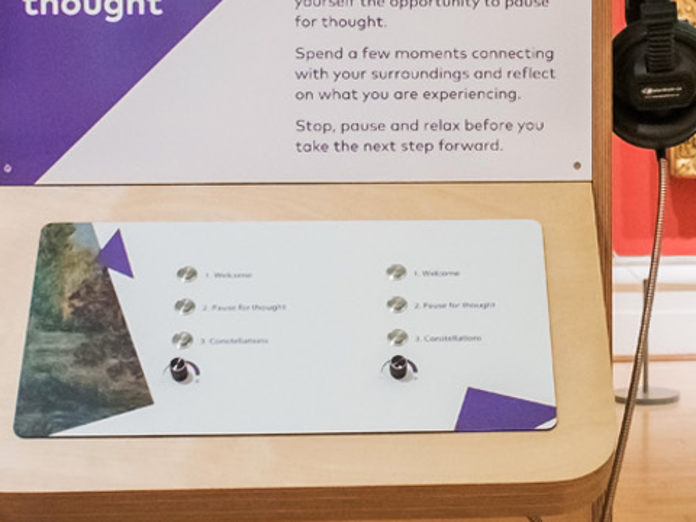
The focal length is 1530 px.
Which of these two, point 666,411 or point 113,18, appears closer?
point 113,18

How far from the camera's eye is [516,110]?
71.0 inches

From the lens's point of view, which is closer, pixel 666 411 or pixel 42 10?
pixel 42 10

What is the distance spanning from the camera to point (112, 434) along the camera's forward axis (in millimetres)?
1565

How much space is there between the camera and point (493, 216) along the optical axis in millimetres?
1730

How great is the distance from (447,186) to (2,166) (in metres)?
0.51

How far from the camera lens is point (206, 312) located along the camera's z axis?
64.5 inches

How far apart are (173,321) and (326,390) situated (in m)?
0.18

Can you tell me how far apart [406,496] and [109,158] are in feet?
1.85

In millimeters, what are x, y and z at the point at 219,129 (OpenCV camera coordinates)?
(-145, -152, 1816)

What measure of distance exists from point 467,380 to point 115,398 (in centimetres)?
35

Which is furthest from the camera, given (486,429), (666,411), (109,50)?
(666,411)

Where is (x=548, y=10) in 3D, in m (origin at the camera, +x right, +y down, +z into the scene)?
(0.24, -0.30, 1.80)

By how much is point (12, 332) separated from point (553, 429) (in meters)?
0.56

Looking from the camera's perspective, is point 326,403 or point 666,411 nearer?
point 326,403

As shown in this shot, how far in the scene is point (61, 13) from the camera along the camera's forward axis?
1.82 m

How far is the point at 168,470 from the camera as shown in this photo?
1.53 metres

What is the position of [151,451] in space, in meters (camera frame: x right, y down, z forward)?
(-0.19, 0.18, 1.55)

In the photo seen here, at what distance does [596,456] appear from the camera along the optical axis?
152cm

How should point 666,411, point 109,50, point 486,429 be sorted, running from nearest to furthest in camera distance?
point 486,429 → point 109,50 → point 666,411

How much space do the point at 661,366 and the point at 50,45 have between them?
5.32 meters

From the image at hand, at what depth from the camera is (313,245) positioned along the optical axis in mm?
1690

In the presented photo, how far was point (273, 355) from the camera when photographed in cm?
161
